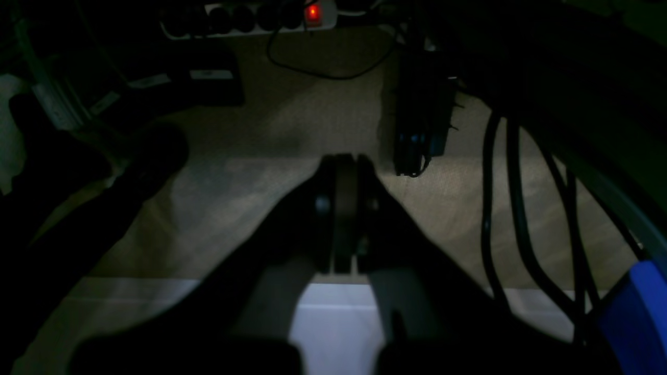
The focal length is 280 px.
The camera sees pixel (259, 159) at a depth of 68.7 cm.
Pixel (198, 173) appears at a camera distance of 72.3 cm.
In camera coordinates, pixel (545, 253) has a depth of 84.9 cm.
